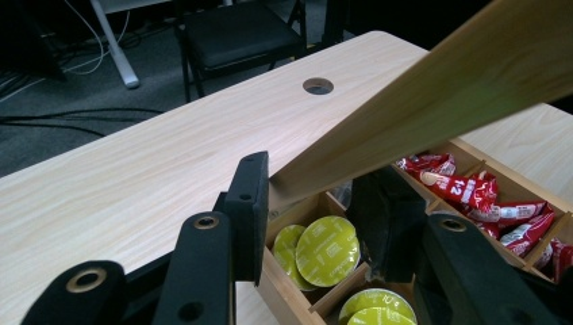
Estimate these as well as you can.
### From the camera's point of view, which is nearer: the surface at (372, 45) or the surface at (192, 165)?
The surface at (192, 165).

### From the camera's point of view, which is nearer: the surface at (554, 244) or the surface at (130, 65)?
The surface at (554, 244).

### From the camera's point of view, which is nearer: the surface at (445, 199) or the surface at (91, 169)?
The surface at (445, 199).

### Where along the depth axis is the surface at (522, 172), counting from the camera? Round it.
36 cm.

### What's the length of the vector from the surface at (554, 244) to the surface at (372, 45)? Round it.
46 cm.

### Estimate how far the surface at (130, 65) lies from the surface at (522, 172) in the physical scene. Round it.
185 cm.

